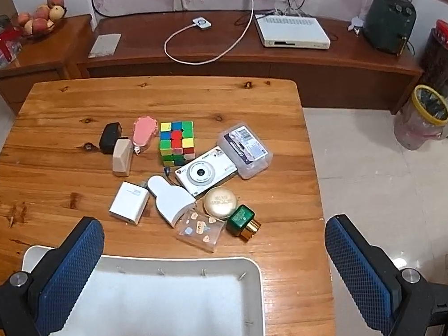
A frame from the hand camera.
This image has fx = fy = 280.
1. For the white tray seen at 150,331 to come late in a sideways sweep across the picture, which side should the sweep start on, right or left?
right
2. Compared with panning left, does panning the camera right carry less or more chance of the white tray seen at 150,331 blocking the middle of the view?
less
